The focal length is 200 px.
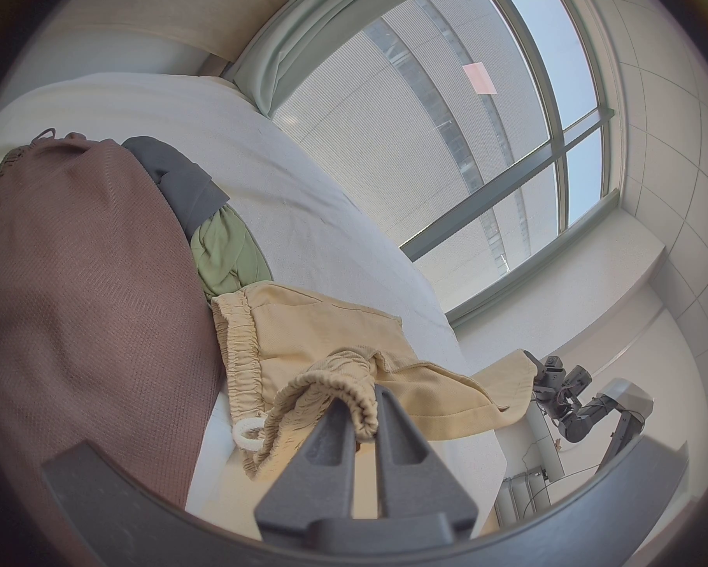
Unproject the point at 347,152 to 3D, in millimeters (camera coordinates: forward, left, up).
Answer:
(1006, 38, 734)

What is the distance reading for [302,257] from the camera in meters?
0.350

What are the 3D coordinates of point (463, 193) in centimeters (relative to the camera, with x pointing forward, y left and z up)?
(126.7, -79.2, 65.7)

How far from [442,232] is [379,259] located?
0.826 m

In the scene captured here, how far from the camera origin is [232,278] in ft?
0.628

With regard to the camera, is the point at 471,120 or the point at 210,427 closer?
the point at 210,427

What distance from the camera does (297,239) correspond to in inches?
14.58

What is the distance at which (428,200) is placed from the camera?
1.283m

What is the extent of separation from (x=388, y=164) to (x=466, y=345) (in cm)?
185.8

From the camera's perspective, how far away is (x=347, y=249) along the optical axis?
0.552m

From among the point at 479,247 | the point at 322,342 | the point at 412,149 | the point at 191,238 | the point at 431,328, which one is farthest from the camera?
the point at 479,247

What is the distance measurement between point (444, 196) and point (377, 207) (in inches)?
19.73

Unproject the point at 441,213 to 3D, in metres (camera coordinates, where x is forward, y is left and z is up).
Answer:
(1.372, -0.647, 0.521)

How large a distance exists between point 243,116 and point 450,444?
3.649 ft

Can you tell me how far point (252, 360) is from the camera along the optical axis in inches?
6.14

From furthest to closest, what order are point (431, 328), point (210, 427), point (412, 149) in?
point (412, 149)
point (431, 328)
point (210, 427)

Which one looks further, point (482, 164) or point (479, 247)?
point (479, 247)

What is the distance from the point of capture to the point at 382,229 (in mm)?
1394

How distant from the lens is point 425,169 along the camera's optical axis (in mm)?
1125

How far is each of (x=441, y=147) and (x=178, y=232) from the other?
138.1 cm

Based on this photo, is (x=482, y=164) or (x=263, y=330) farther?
(x=482, y=164)

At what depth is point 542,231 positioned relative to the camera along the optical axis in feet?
4.930

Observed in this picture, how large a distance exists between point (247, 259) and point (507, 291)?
2273 millimetres
